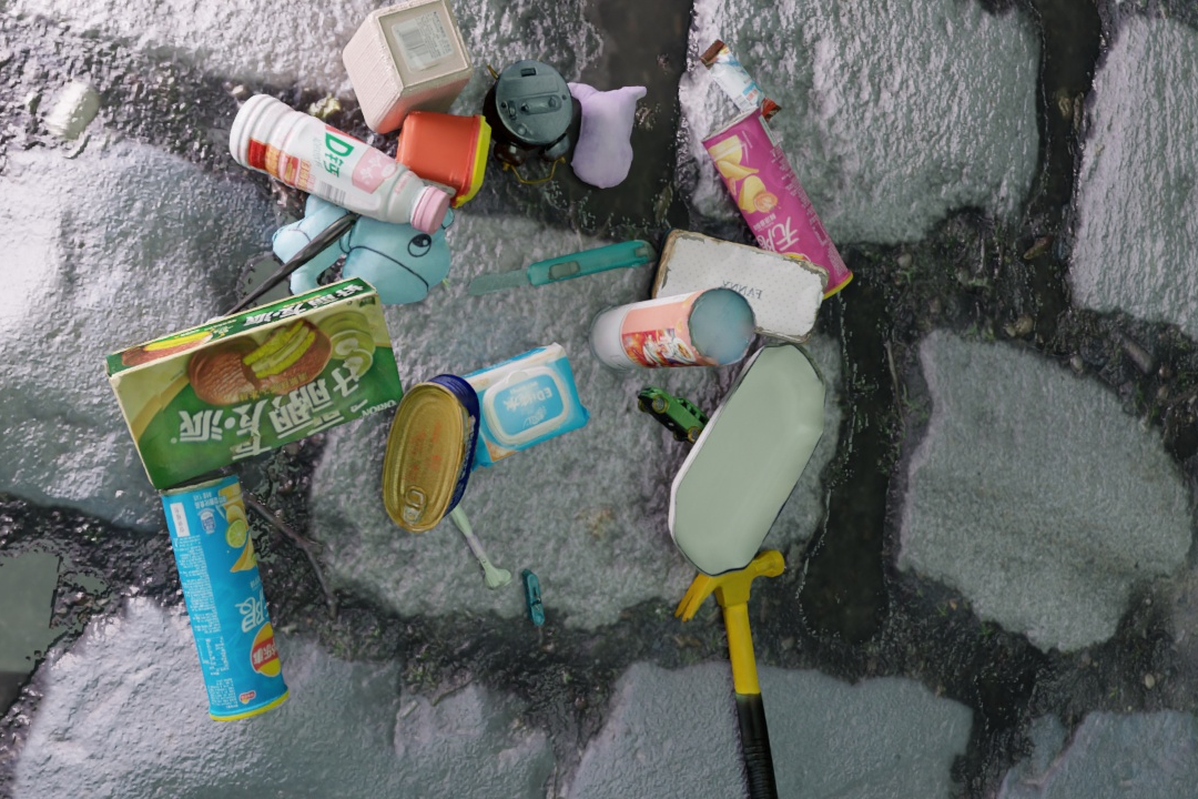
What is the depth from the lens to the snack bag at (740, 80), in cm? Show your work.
Edges: (708, 48), (770, 119)
Real span across the view ≈ 10.3 cm
Apparent span = √((770 − 708)² + (119 − 48)²) = 94 px
Focal length ≈ 1020 px
Distance = focal length × real span / apparent span = 1020 × 10.3 / 94 = 111.8 cm
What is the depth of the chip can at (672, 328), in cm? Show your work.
Edges: (591, 347), (755, 321)
Real span across the view ≈ 15.8 cm
Apparent span = √((755 − 591)² + (347 − 321)²) = 166 px
Distance = focal length × real span / apparent span = 1020 × 15.8 / 166 = 97.1 cm
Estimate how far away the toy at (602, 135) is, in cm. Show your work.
Edges: (607, 91), (607, 188)
Real span across the view ≈ 9.9 cm
Apparent span = 188 − 91 = 97 px
Distance = focal length × real span / apparent span = 1020 × 9.9 / 97 = 104.1 cm
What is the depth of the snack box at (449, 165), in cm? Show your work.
Edges: (452, 114), (453, 207)
Real span across the view ≈ 8.8 cm
Apparent span = √((453 − 452)² + (207 − 114)²) = 93 px
Distance = focal length × real span / apparent span = 1020 × 8.8 / 93 = 96.5 cm
